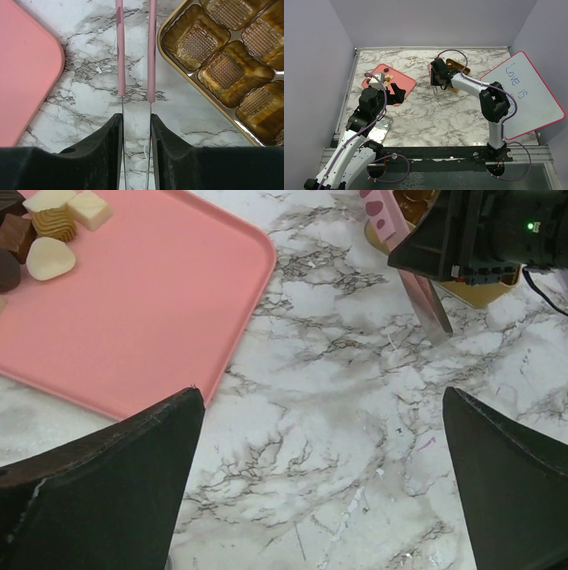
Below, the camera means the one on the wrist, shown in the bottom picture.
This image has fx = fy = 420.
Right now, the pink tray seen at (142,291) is 28 cm from the gripper tips.
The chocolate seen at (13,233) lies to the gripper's left.
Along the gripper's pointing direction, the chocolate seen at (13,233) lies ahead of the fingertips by 20 cm.
